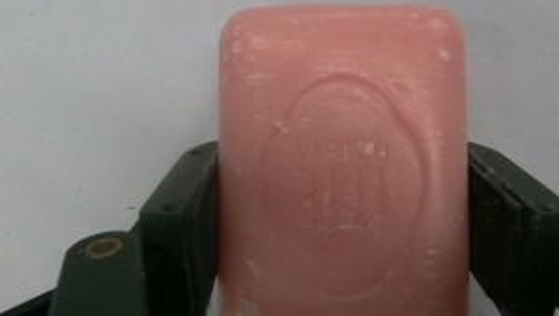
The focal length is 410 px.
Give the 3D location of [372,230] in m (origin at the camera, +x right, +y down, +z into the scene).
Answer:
(0.016, 0.013, 0.069)

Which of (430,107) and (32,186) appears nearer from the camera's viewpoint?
(430,107)

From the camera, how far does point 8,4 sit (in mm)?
121

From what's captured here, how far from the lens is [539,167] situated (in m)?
0.099

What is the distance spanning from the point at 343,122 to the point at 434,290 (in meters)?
0.033

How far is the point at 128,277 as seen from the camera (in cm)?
5.9

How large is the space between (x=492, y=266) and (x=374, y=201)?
2.5 cm

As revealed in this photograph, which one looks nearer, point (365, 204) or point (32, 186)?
point (365, 204)

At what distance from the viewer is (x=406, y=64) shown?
0.069 metres

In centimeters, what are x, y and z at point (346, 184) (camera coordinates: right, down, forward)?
(1.2, 0.5, 7.0)

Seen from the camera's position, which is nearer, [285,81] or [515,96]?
[285,81]

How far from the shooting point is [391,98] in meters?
0.069

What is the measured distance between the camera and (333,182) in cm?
7.0

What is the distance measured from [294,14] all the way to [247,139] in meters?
0.024

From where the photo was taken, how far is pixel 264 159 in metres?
0.072

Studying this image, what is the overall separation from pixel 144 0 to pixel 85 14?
18mm

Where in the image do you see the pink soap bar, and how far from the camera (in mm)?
(341,189), 70 mm

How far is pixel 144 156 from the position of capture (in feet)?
0.374
